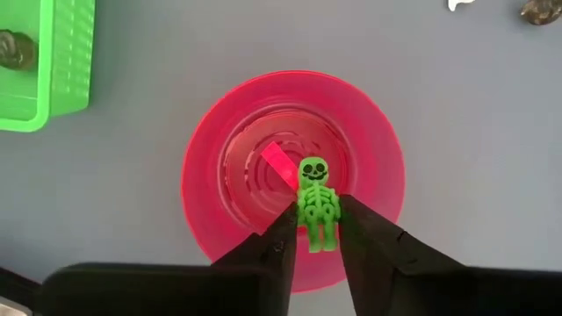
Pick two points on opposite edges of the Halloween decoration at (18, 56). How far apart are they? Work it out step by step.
True size ≈ 2.0 cm
Opposite edges: (18, 32), (18, 69)
Apparent size = 69 − 32 = 37 px
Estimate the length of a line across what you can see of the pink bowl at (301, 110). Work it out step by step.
True size ≈ 11.2 cm
Opposite edges: (181, 180), (394, 134)
Apparent size = √((394 − 181)² + (180 − 134)²) = 218 px
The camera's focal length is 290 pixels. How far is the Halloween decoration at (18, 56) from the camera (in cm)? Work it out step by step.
Distance = focal length × true size / apparent size = 290 × 2.0 / 37 = 15.7 cm
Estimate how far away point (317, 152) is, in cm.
18.9
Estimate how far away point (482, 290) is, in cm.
3.5
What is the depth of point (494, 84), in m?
0.20
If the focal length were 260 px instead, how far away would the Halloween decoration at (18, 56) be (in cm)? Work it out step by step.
Distance = focal length × true size / apparent size = 260 × 2.0 / 37 = 14.1 cm
